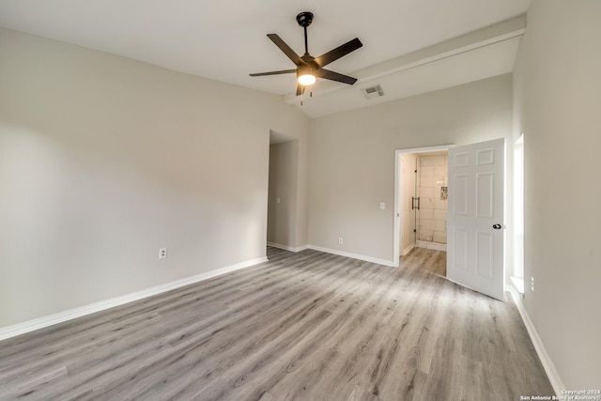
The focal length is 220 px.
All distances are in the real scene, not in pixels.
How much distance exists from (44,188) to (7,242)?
1.77 ft

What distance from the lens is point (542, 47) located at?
190 cm

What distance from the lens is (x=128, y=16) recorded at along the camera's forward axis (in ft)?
6.54

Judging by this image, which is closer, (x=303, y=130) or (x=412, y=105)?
(x=412, y=105)

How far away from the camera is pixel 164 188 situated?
2930mm

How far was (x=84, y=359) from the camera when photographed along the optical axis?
1758mm

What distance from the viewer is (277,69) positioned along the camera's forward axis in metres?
3.14

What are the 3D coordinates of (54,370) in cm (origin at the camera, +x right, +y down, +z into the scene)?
(-181, 125, 164)

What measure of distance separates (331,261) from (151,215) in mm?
3103

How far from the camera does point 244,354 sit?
6.01 feet

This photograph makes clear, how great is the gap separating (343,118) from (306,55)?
273 cm

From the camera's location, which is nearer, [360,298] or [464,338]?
[464,338]

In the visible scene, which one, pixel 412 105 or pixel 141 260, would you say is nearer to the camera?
pixel 141 260

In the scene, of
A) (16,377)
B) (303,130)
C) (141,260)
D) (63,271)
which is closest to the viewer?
(16,377)

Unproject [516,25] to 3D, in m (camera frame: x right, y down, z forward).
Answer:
(2.30, -1.85, 2.36)

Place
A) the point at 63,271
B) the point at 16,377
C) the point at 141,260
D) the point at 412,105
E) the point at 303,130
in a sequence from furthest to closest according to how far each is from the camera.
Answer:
the point at 303,130, the point at 412,105, the point at 141,260, the point at 63,271, the point at 16,377

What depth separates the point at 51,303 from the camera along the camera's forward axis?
7.20ft

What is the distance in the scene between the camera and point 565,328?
4.78ft

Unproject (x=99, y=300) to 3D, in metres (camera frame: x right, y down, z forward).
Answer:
(-2.22, 1.10, 2.45)

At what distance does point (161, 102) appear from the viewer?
2.89 m

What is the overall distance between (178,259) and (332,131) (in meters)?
3.81

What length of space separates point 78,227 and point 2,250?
19.7 inches

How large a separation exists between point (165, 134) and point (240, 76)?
4.54ft
